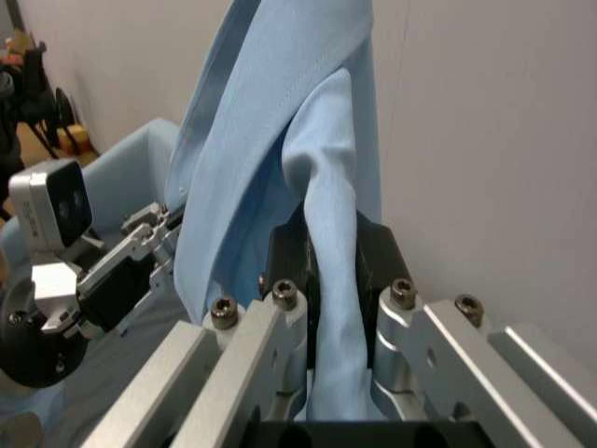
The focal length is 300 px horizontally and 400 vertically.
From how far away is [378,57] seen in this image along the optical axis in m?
0.615

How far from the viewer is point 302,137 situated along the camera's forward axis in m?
0.118

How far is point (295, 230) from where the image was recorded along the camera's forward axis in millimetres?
120

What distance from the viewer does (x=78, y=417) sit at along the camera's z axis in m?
0.761

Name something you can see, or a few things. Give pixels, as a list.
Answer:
- shirt (326, 233)
